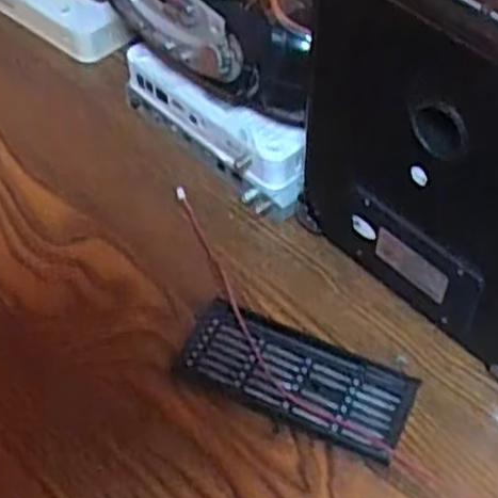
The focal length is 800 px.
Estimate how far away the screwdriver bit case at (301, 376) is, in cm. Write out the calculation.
Opposite edges: (188, 333), (405, 424)
Real span ~ 15.5 cm
Span in the image = sqrt((405 - 188)**2 + (424 - 333)**2) = 235 px
Distance = focal length * real span / span in the image = 800 * 15.5 / 235 = 52.8 cm
